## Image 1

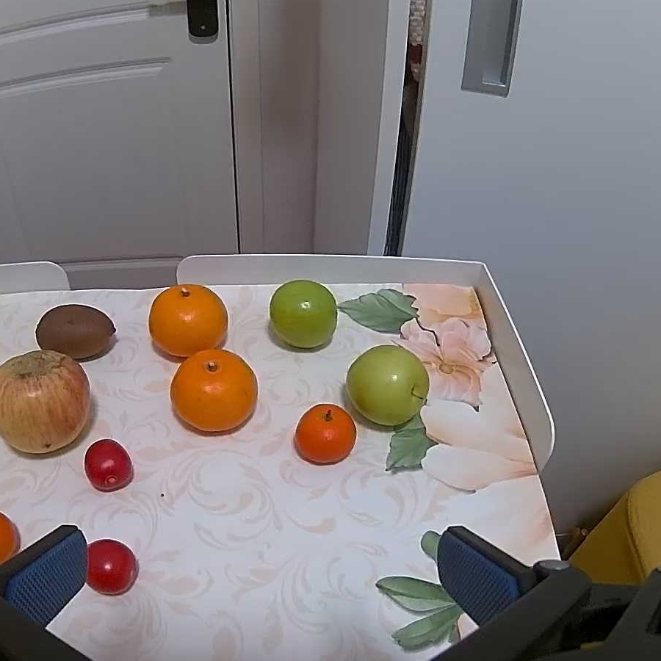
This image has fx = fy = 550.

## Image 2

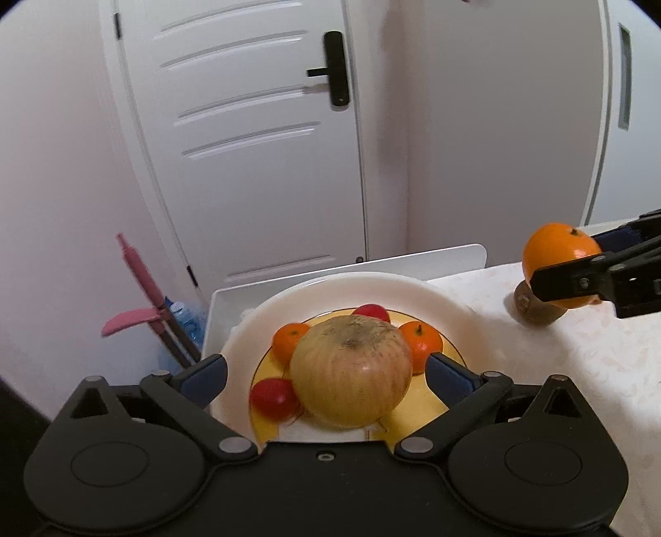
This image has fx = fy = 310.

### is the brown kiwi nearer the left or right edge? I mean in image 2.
right

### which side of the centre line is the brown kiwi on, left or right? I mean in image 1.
left

